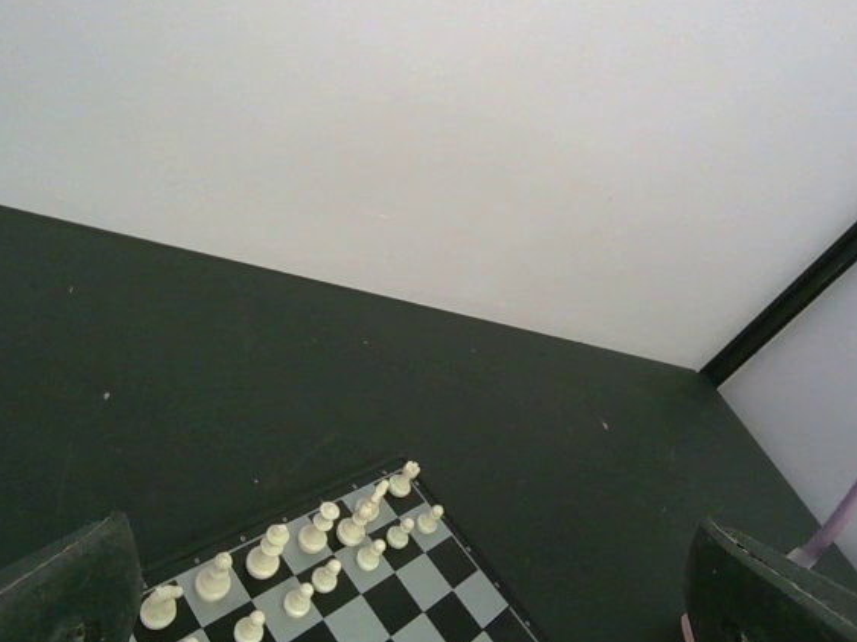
| side shift to align with the board at [419, 633] | 3 mm right |
| wrist cam up-down from the tool axis to the board at [419, 633] | 250 mm down |
| the board at [419, 633] forward offset from the jaw tips along the tool axis | 190 mm |
